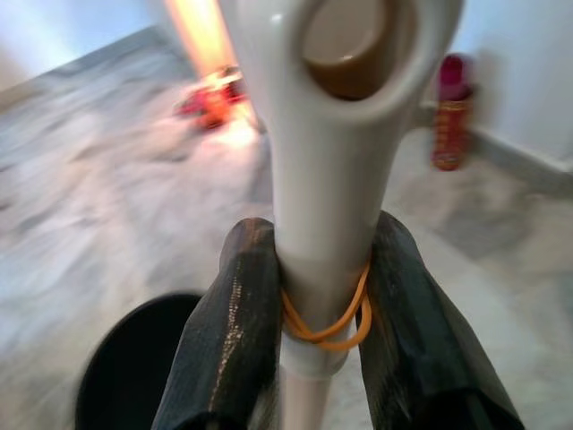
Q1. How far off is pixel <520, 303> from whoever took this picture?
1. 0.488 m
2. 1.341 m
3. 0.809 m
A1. 3

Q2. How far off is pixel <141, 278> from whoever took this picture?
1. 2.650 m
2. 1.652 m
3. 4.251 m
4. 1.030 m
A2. 4

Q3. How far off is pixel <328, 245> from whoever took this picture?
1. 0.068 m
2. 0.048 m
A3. 1

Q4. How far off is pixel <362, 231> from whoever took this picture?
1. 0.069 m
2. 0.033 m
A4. 1

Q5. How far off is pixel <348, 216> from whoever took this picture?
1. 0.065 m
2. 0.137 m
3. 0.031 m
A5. 1

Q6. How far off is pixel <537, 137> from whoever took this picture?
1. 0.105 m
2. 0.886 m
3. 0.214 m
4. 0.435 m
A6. 2

